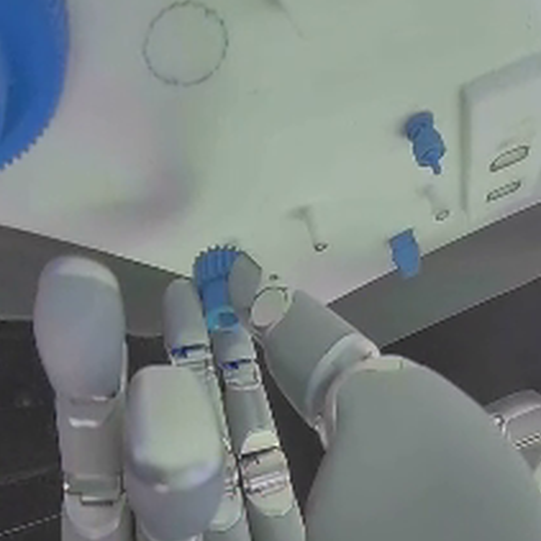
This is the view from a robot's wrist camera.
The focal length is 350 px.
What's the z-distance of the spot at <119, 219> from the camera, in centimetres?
14.9
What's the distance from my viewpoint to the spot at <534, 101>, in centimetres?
13.3
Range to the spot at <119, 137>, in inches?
4.5
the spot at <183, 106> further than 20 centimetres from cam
No
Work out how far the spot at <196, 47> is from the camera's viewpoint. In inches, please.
3.8
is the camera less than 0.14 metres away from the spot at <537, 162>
No
